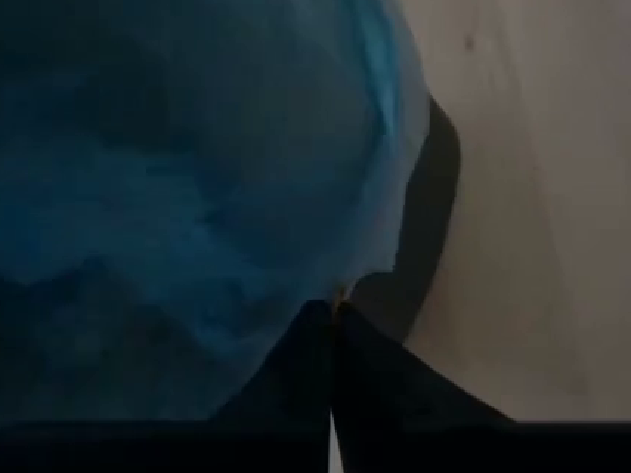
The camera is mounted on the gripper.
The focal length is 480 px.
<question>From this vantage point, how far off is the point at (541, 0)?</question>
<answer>20.3 centimeters, roughly.</answer>
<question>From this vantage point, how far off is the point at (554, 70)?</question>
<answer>19.6 centimeters, roughly.</answer>
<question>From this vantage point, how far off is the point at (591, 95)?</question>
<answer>18.7 centimeters, roughly.</answer>
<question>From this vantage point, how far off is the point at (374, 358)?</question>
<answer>7.6 centimeters, roughly.</answer>
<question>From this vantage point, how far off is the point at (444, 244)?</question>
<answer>21.0 centimeters, roughly.</answer>
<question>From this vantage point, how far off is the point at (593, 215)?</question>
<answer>18.0 centimeters, roughly.</answer>
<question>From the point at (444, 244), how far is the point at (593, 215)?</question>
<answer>Somewhere around 5.7 centimeters.</answer>
